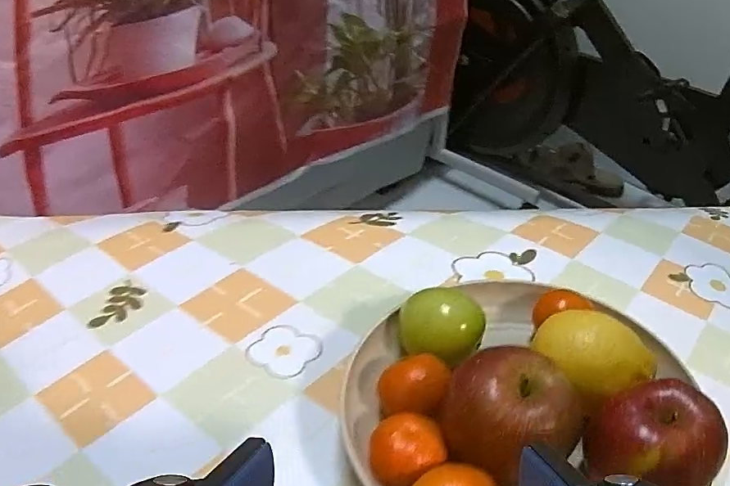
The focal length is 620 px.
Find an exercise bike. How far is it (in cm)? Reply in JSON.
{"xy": [645, 69], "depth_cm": 95.6}
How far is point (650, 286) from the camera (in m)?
0.427
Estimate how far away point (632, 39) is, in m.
1.340
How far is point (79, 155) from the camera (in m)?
0.731
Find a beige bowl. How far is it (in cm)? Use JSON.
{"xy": [361, 402], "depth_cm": 30.5}
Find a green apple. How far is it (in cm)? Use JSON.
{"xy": [441, 320], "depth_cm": 32.2}
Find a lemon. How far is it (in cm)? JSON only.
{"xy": [595, 348], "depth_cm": 29.3}
